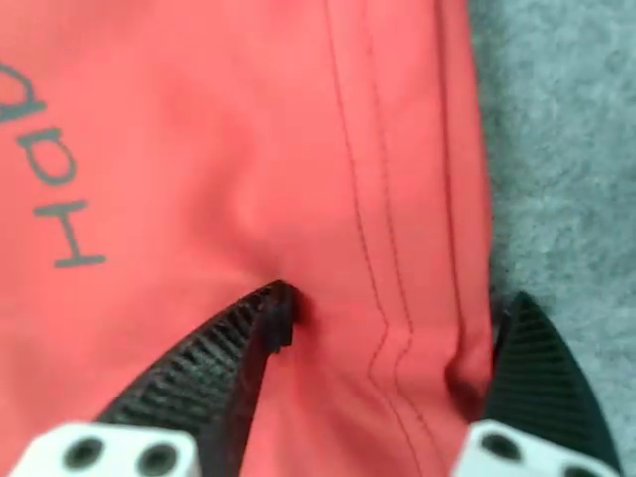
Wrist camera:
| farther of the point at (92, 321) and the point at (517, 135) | The point at (92, 321). |
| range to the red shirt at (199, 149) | 11 centimeters. |
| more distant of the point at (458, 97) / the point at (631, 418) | The point at (631, 418). |
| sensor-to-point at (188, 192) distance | 11 centimeters. |
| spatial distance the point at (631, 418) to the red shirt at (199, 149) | 13 centimeters. |
